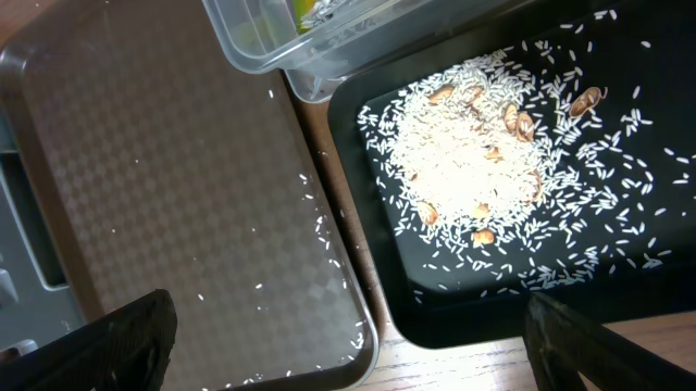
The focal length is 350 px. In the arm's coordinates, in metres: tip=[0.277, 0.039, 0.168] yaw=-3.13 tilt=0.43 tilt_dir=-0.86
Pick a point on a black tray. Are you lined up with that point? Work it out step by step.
Black tray: at (455, 319)
Where the gripper would land: (414, 218)
Error right in the image ≈ 0.032 m
Error up in the image ≈ -0.072 m
Image right, in the arm's axes = (cos(yaw), sin(yaw)) = (cos(-3.13), sin(-3.13)) = (-1.000, -0.012)
Image up, in the arm's axes = (-sin(yaw), cos(yaw)) = (0.012, -1.000)
Move = error right × image right + error up × image up = 0.032 × (-1.000, -0.012) + (-0.072) × (0.012, -1.000) = (-0.033, 0.072) m
Target = tip + move = (0.277, 0.039) + (-0.033, 0.072) = (0.244, 0.111) m
Distance to move = √((-0.033)² + 0.072²) = 0.079 m
Lined up (within 0.02 m)? 0.079 ≥ 0.02, so no
